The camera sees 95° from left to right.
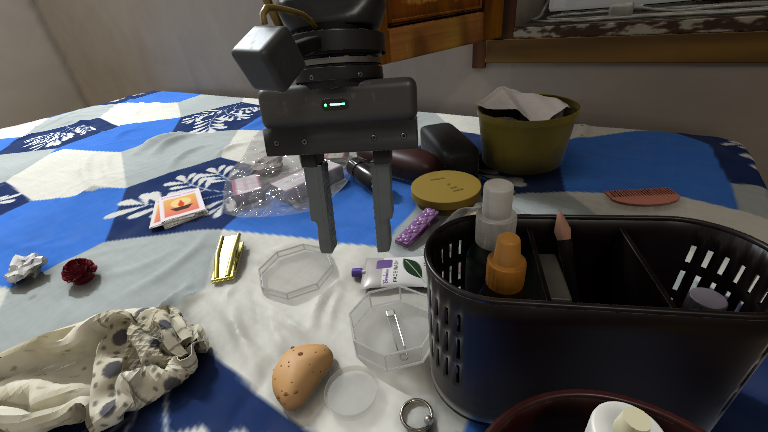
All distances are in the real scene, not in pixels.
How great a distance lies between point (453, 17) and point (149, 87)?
5.175ft

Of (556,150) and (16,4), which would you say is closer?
(556,150)

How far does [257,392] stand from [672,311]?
0.889 ft

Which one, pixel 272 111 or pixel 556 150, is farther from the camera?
pixel 556 150

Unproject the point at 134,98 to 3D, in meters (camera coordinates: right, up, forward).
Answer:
(-0.973, 0.458, 1.382)

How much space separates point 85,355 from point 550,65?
32.35 inches

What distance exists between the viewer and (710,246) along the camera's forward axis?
8.35 inches

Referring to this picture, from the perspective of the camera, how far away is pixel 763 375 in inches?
9.67

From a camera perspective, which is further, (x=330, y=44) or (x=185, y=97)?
(x=185, y=97)

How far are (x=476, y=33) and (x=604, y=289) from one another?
1.897 ft

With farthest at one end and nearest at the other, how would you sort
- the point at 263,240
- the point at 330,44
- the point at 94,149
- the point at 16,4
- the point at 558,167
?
1. the point at 16,4
2. the point at 94,149
3. the point at 558,167
4. the point at 263,240
5. the point at 330,44

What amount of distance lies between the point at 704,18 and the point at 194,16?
1376 millimetres

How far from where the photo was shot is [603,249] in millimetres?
236

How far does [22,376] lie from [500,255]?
374 mm

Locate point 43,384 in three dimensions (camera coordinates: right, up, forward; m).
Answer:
(-0.260, -0.128, 0.270)

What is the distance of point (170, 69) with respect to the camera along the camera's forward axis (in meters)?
1.455

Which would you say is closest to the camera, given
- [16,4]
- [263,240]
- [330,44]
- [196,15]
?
[330,44]

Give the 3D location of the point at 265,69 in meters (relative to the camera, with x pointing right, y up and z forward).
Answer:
(-0.058, 0.071, 0.173)

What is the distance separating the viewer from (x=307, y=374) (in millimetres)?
262

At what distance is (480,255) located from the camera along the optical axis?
0.217m

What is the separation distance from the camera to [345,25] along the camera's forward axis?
0.225 meters

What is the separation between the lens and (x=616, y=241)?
0.230 m

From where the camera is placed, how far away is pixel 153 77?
5.121 ft
